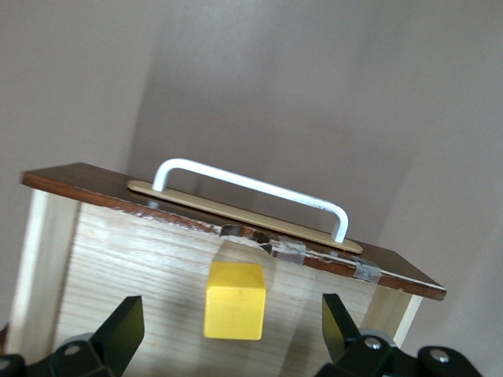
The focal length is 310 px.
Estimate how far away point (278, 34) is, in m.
0.35
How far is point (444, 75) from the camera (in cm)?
37.1
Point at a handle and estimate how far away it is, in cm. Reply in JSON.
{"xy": [184, 164], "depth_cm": 24.1}
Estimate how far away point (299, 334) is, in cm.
31.5
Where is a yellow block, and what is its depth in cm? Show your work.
Location: (234, 309)
Edge pixels: (232, 339), (238, 262)
Apparent span = sqrt((238 - 232)**2 + (339 - 262)**2) = 77 px
Real span ~ 6.6 cm
Depth = focal length * real span / apparent span = 310 * 6.6 / 77 = 26.6 cm
